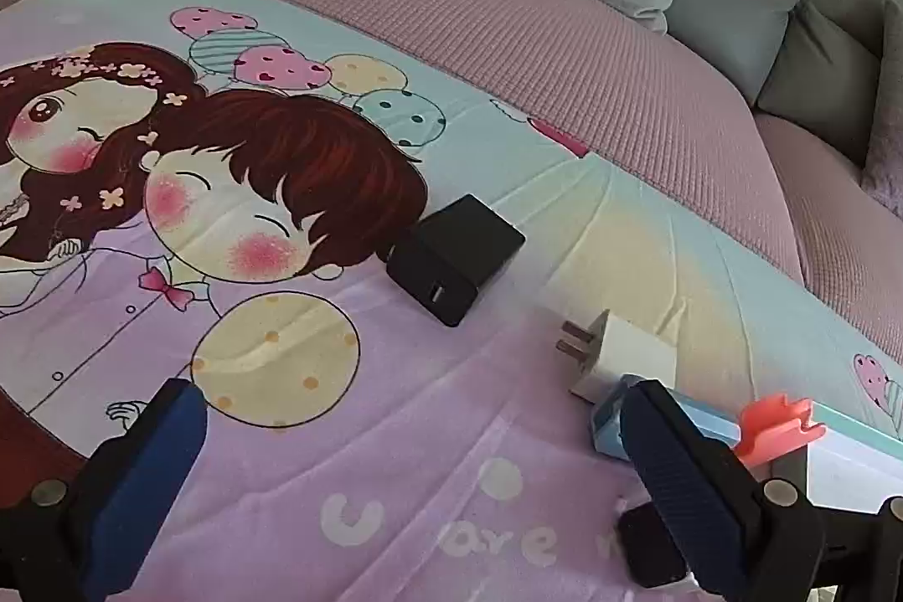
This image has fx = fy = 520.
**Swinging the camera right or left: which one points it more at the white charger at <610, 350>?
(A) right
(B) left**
(A) right

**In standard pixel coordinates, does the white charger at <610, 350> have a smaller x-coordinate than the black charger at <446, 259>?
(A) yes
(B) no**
(B) no

